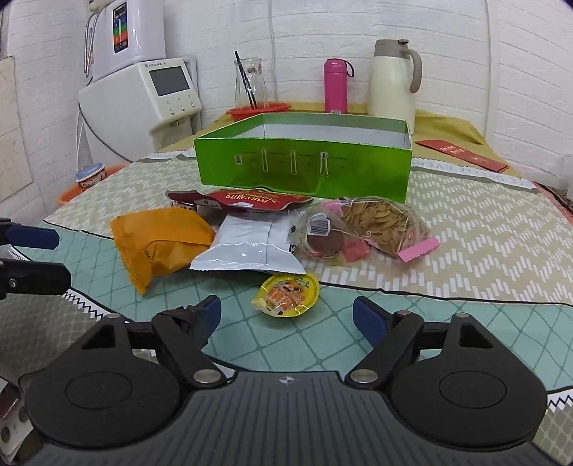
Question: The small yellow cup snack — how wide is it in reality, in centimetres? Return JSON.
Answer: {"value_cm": 4.0}

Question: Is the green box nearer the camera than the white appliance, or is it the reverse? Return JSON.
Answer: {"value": "green box"}

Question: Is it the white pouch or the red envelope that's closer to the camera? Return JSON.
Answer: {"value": "white pouch"}

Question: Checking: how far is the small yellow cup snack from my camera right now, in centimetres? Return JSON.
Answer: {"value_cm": 16.8}

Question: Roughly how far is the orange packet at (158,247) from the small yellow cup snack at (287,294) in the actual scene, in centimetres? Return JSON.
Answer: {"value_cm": 10.0}

